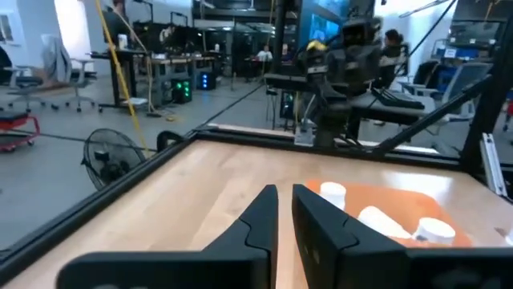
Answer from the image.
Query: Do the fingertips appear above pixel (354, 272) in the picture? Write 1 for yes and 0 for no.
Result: 1.
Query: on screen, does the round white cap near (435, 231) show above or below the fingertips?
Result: In the camera image, the round white cap near (435, 231) is below the fingertips.
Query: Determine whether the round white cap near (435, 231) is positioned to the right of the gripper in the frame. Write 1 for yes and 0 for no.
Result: 1
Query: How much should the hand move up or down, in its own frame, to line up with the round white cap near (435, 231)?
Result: Move the gripper 5.3 in down.
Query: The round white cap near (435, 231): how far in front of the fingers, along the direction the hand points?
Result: Still 5.8 in.
